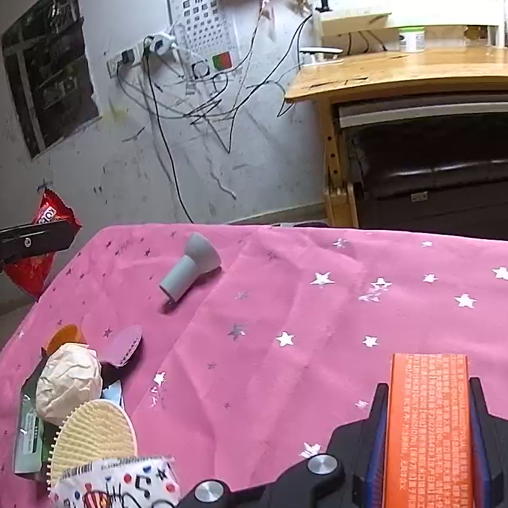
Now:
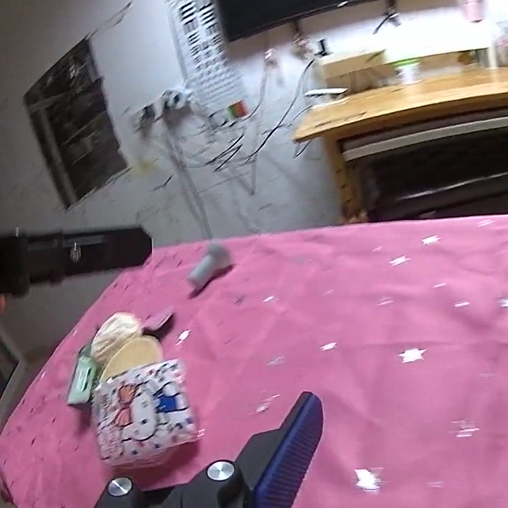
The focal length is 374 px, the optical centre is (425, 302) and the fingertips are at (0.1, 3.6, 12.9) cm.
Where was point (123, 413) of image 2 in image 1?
out of view
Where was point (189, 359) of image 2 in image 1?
[172, 427]
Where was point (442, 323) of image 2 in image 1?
out of view
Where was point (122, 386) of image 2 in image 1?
[88, 491]
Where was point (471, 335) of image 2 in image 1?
out of view
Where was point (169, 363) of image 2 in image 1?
[153, 466]
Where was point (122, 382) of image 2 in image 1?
[88, 484]
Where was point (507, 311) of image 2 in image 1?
out of view
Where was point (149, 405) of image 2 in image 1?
out of view
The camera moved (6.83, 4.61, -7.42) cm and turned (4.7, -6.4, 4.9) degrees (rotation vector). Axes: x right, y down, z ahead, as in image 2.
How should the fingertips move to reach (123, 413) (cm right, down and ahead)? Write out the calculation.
In image 1: out of view, so can't triangulate
Estimated depth ≈ 16.1 cm
Right of the camera ≈ -18.1 cm
Down from the camera ≈ 6.7 cm
Offset = (right, down, depth) − fingertips = (-18.1, 6.7, 16.1) − (0.1, 3.6, 12.9) = (-18.2, 3.1, 3.2) cm
Would the fingertips close on that exact spot? no
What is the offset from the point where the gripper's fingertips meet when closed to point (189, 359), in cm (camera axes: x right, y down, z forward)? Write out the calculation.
In image 1: (172, 427)
Lens distortion: too large to triangulate
Estimated depth ≈ 24.0 cm
Right of the camera ≈ -18.0 cm
Down from the camera ≈ 4.4 cm
Offset = (right, down, depth) − fingertips = (-18.0, 4.4, 24.0) − (0.1, 3.6, 12.9) = (-18.1, 0.8, 11.1) cm
Would the fingertips close on that exact spot? no
